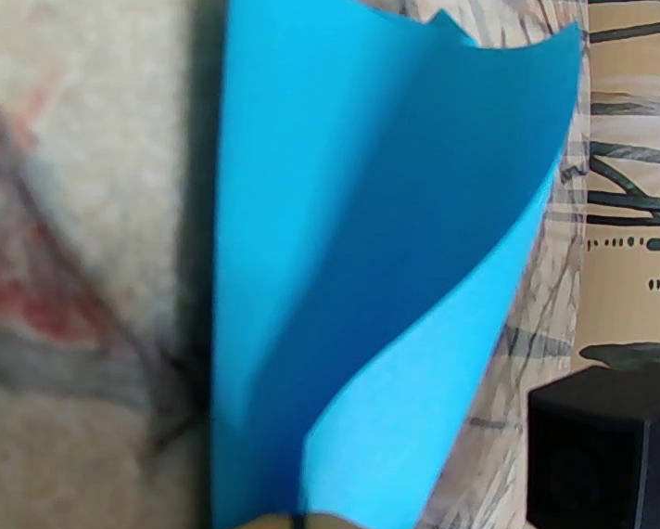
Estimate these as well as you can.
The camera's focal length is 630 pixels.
Does the plane seen at [354, 213] or pixel [602, 287] sit farther from the camera? -> Pixel [602, 287].
If I'm looking through this camera, how far away is pixel [218, 301]? -> 3.2 inches.
Check: pixel [615, 354] nearer than 20 inches to camera? -> No.
Which is at less depth: pixel [503, 68] or pixel [171, 470]? -> Pixel [171, 470].
Find the distance between pixel [154, 245] and the camera. -> 2.9 inches.
The plane seen at [354, 213] is how far from pixel [218, 301]? -> 1.0 inches.
What distance separates pixel [438, 195] from the camera? -> 3.8 inches.
What's the spatial distance between pixel [503, 68] and pixel [438, 195]? -> 1.2 inches.
